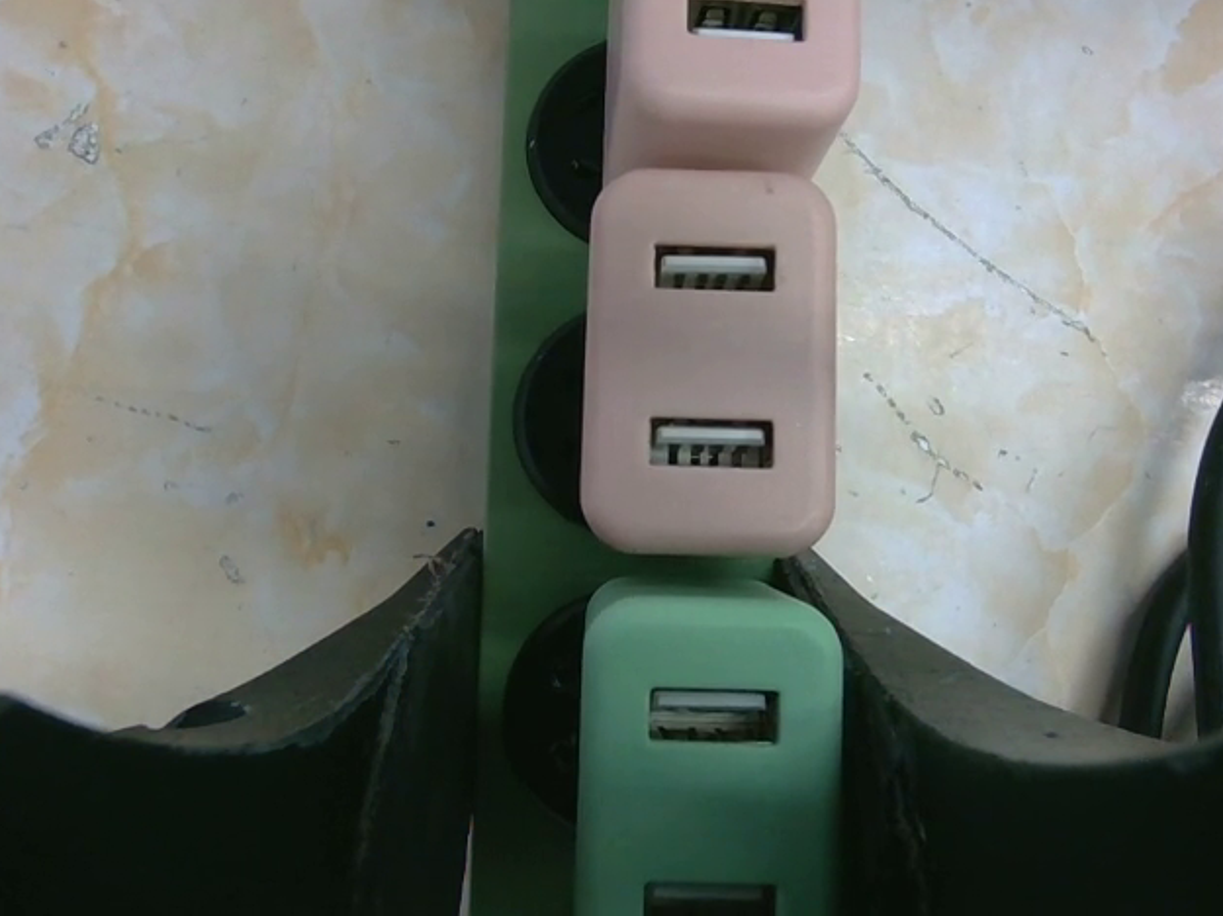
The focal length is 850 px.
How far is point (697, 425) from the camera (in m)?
0.09
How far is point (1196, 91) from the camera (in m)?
0.18
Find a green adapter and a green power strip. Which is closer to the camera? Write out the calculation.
Green adapter: at (711, 656), depth ≈ 8.1 cm
Green power strip: at (550, 564), depth ≈ 12.9 cm
Comparison: 8.1 < 12.9
Closer to the camera: green adapter
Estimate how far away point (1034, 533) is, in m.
0.17
